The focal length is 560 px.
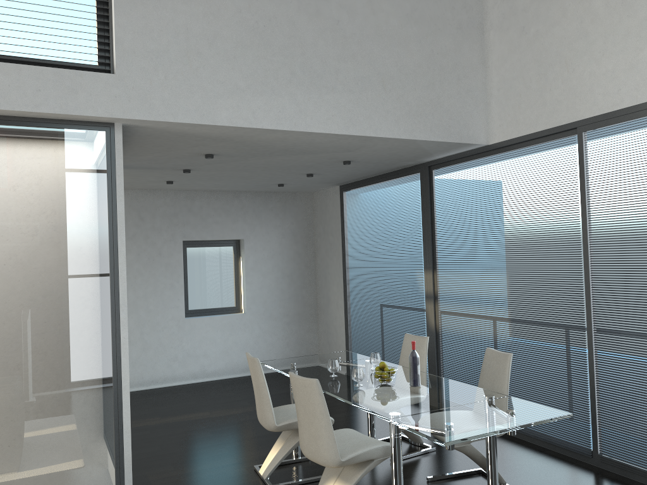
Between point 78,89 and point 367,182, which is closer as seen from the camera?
point 78,89

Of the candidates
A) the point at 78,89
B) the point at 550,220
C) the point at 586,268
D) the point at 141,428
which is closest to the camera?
the point at 78,89

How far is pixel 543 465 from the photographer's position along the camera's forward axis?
14.5 feet

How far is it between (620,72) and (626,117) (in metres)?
0.34

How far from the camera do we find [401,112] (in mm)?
4867

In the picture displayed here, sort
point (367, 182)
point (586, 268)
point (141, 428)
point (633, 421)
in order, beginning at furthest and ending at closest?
point (367, 182)
point (141, 428)
point (586, 268)
point (633, 421)

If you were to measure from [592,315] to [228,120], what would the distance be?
3.16 metres

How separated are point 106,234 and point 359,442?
223 centimetres

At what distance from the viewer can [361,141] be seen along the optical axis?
193 inches

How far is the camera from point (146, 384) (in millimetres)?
7567

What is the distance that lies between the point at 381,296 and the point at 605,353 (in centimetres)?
315

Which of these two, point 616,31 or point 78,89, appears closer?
point 78,89

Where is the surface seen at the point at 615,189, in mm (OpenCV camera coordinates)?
(2162, -395, 4145)

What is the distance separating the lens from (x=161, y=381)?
25.1 ft

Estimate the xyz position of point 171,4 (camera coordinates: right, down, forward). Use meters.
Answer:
(-1.09, -1.71, 4.01)

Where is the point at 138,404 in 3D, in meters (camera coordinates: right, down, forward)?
(-2.23, 1.96, 6.76)

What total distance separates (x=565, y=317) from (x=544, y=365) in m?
0.49

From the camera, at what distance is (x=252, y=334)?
8.26 m

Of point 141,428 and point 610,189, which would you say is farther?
point 141,428

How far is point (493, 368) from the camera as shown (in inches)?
162

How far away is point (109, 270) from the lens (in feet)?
12.8

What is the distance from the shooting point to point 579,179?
4.42m

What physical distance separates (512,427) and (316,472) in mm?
1940
